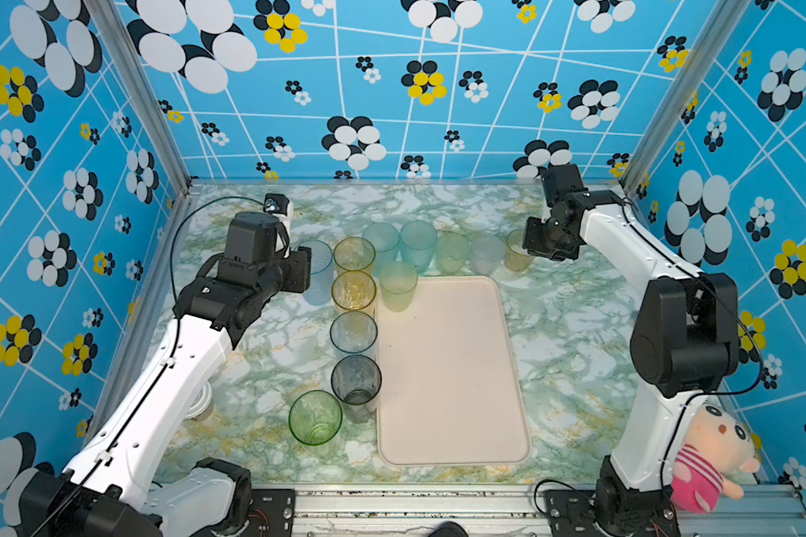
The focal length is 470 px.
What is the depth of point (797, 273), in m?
0.775
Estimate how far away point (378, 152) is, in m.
1.210
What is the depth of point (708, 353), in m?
0.522
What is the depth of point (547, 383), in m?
0.892
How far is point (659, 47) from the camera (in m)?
0.976
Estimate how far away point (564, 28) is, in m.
0.955
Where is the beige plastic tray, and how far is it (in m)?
(454, 393), 0.874 m
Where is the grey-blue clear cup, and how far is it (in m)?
(358, 332), 0.852 m
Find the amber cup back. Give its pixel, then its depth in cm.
(362, 254), 97.4 cm
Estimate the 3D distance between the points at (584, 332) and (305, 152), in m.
0.778
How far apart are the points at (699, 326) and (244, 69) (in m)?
0.943
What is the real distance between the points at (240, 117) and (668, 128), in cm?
101.4
